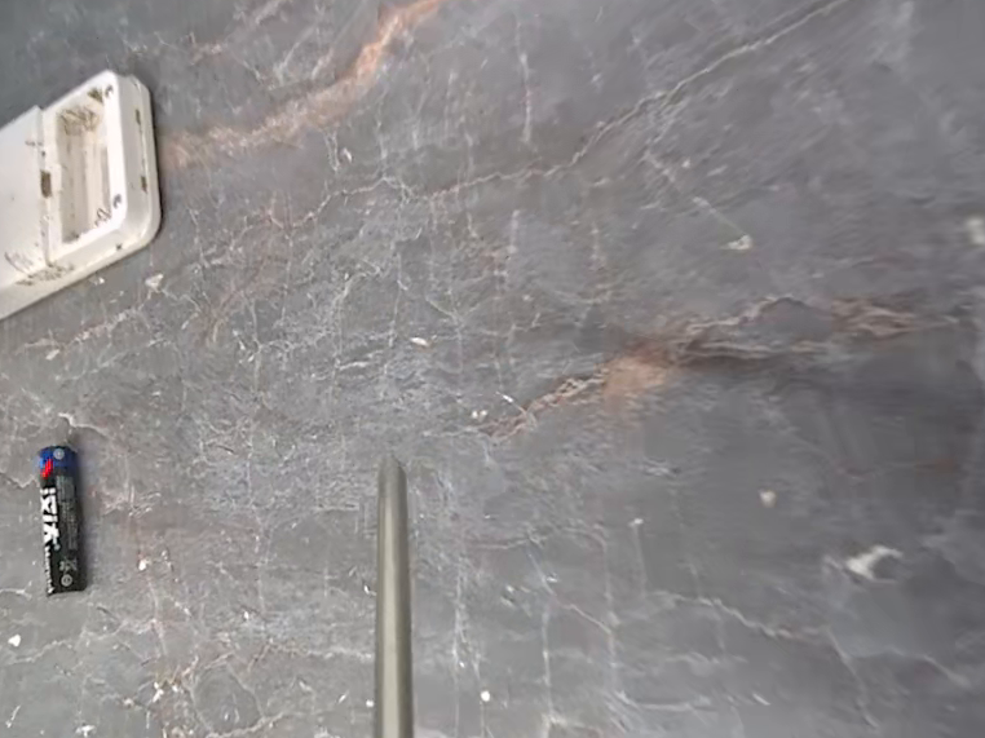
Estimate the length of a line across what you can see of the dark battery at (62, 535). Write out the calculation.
Actual size ~ 4.1 cm
Opposite edges: (56, 446), (67, 591)
Size in pixels = sqrt((67 - 56)**2 + (591 - 446)**2) = 145 px
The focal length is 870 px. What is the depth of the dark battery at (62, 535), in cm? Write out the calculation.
Distance = focal length * actual size / size in pixels = 870 * 4.1 / 145 = 24.6 cm
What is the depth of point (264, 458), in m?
0.23
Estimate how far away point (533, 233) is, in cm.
20.6
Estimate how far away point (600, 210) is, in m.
0.20
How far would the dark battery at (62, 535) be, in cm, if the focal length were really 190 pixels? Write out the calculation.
Distance = focal length * actual size / size in pixels = 190 * 4.1 / 145 = 5.4 cm
